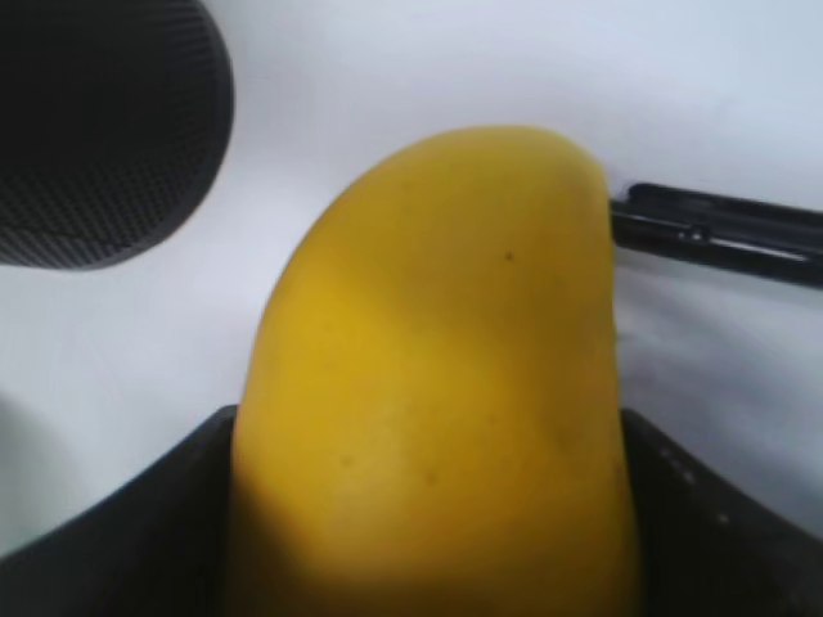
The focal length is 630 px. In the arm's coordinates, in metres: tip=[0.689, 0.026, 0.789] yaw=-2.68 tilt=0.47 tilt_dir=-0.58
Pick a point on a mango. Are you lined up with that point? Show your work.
Mango: pixel (437, 373)
Going straight down, the gripper lands at: (425, 472)
Offset right in the image: about 0.012 m
Offset up in the image: about 0.023 m
Image right, in the arm's axes = (cos(yaw), sin(yaw)) = (cos(-2.68), sin(-2.68)) = (-0.895, -0.445)
Image up, in the arm's axes = (-sin(yaw), cos(yaw)) = (0.445, -0.895)
Move = offset right * image right + offset up * image up = 0.012 * (-0.895, -0.445) + 0.023 * (0.445, -0.895) = (-0.001, -0.026) m
New position = tip + move = (0.689, 0.026) + (-0.001, -0.026) = (0.688, 0.000) m
Length of the move = sqrt((-0.001)^2 + (-0.026)^2) = 0.026 m
Lined up (within 0.02 m)? 0.026 >= 0.02, so no
